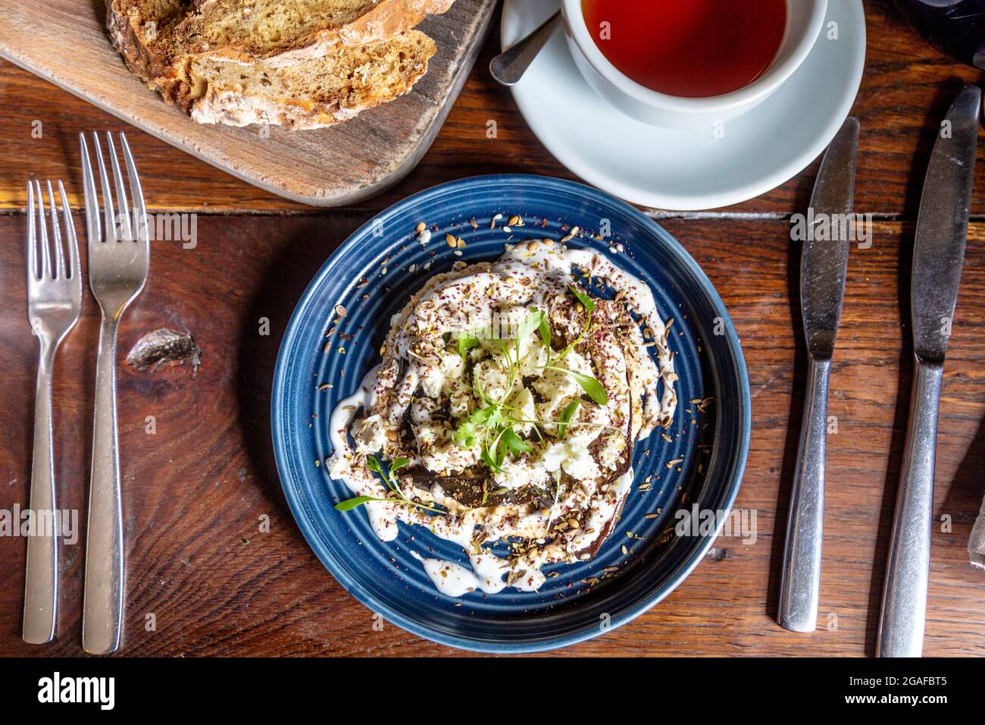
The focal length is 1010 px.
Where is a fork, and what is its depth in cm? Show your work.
Pixel: (114, 297)
Edge pixels: (102, 652), (122, 135)
Size in pixels = sqrt((122 - 102)^2 + (652 - 135)^2) = 517 px
Physical size: about 20.5 cm
Distance = focal length * physical size / size in pixels = 1010 * 20.5 / 517 = 40.0 cm
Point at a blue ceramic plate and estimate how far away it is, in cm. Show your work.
Pixel: (654, 491)
Edge pixels: (311, 281), (705, 550)
Size in pixels = sqrt((705 - 311)^2 + (550 - 281)^2) = 477 px
Physical size: about 18.7 cm
Distance = focal length * physical size / size in pixels = 1010 * 18.7 / 477 = 39.6 cm
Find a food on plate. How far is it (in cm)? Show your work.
Pixel: (508, 413)
Edge pixels: (392, 538), (626, 271)
Size in pixels = sqrt((626 - 392)^2 + (538 - 271)^2) = 355 px
Physical size: about 13.6 cm
Distance = focal length * physical size / size in pixels = 1010 * 13.6 / 355 = 38.7 cm
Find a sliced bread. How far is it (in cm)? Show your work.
Pixel: (304, 84)
Edge pixels: (176, 102), (426, 66)
Size in pixels = sqrt((426 - 176)^2 + (102 - 66)^2) = 253 px
Physical size: about 9.6 cm
Distance = focal length * physical size / size in pixels = 1010 * 9.6 / 253 = 38.3 cm
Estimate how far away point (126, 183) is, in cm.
41.0
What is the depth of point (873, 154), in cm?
41.2
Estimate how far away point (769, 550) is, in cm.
40.7
